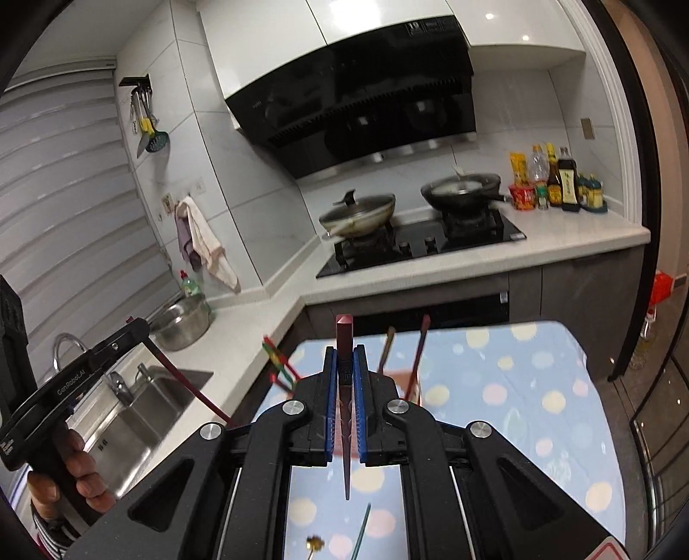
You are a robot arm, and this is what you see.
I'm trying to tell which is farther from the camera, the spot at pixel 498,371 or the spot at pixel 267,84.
The spot at pixel 267,84
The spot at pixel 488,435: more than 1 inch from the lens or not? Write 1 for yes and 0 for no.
1
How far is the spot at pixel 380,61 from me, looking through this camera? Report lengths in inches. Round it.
Approximately 25 inches
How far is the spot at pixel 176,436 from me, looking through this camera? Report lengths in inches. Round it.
Approximately 17 inches
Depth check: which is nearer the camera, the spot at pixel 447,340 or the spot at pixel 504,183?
The spot at pixel 447,340
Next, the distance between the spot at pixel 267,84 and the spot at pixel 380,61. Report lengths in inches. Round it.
Approximately 16 inches
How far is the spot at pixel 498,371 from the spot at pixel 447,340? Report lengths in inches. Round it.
Approximately 5 inches
